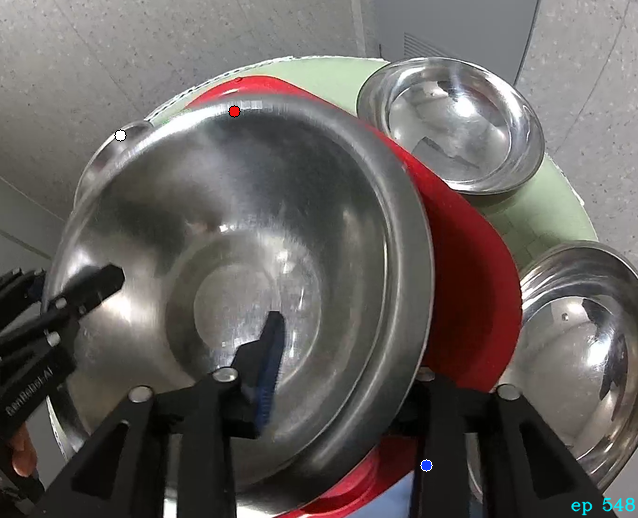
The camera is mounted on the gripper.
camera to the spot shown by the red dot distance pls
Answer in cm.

It's roughly 14cm from the lens.

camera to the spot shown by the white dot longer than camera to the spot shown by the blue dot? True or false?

True

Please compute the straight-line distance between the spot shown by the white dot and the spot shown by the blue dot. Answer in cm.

I get 36cm.

